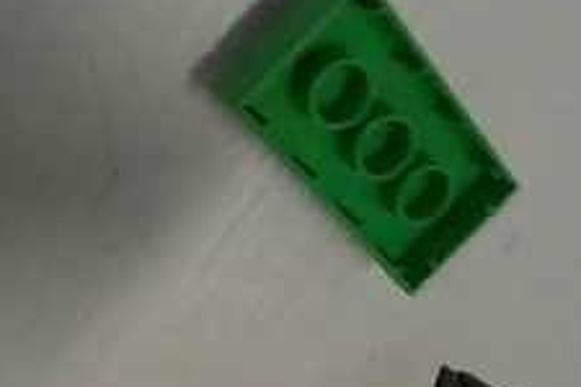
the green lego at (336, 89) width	32 mm
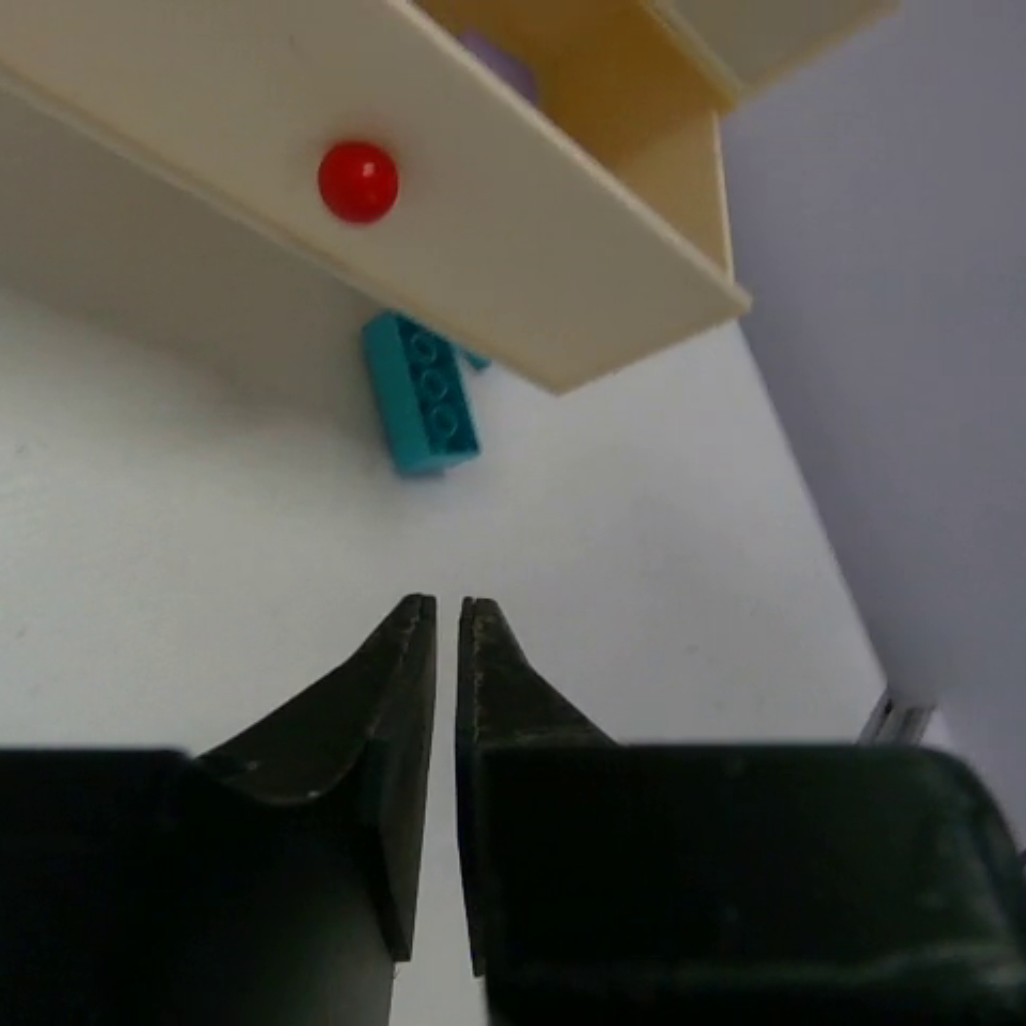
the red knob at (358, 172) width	18 mm
